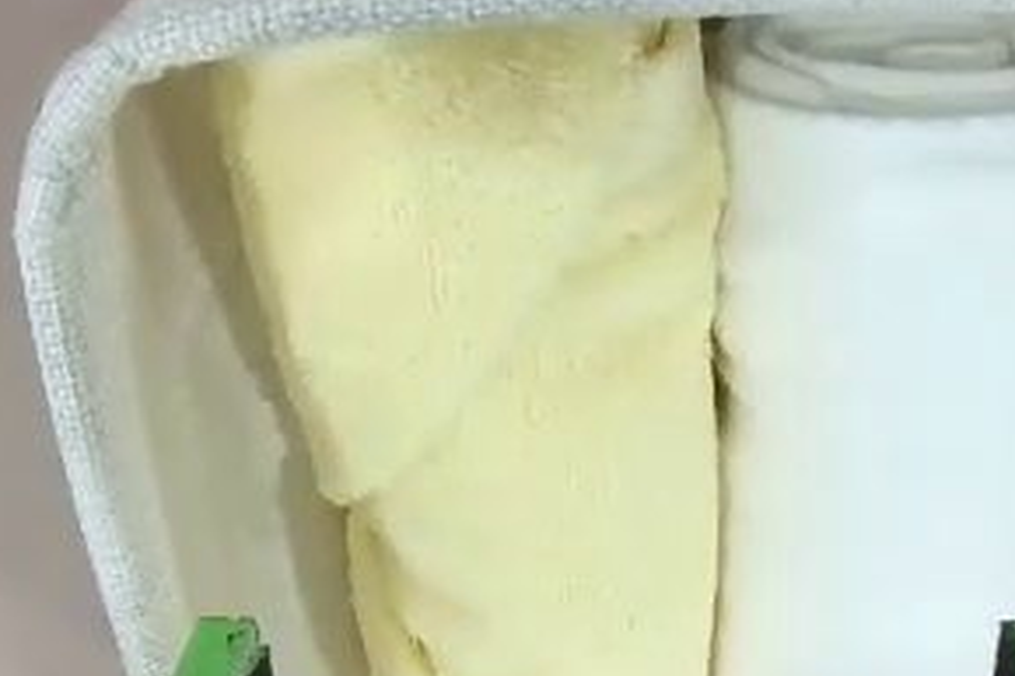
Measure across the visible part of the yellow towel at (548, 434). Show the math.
Actual span ≈ 6.8 cm
Edges: (316, 473), (713, 407)
Apparent span = √((713 − 316)² + (473 − 407)²) = 402 px
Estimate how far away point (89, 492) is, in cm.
15.2
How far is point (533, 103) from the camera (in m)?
0.166
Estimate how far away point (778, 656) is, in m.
0.260
